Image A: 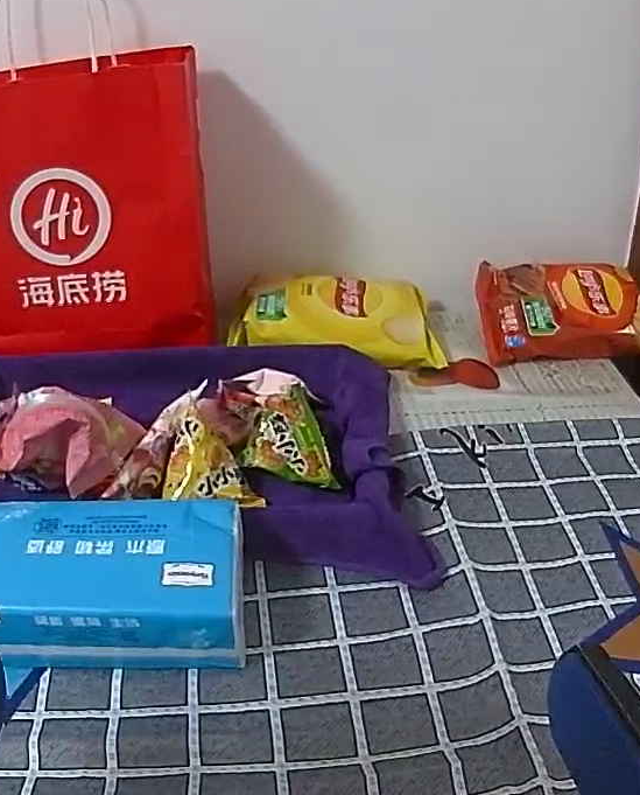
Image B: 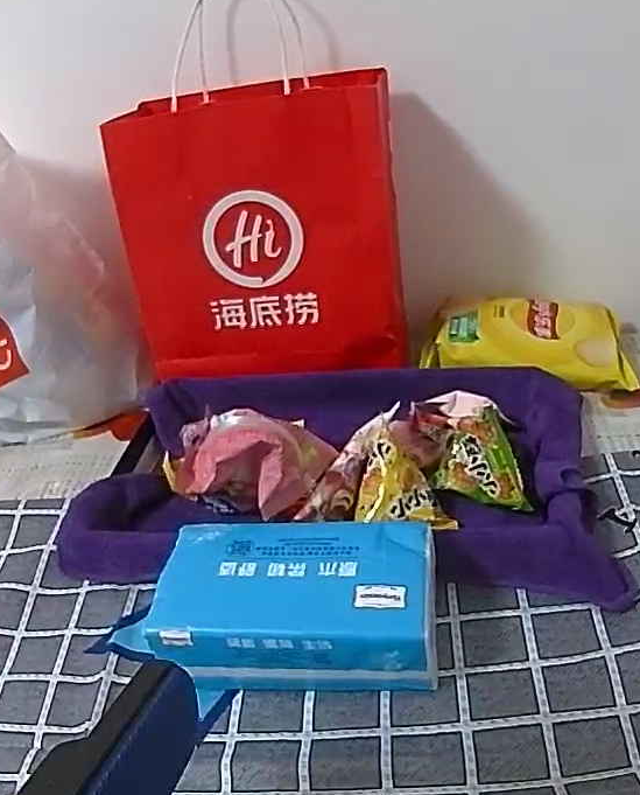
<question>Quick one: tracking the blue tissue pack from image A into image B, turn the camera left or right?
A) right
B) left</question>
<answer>A)</answer>
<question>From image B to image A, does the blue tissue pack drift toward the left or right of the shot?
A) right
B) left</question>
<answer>B)</answer>
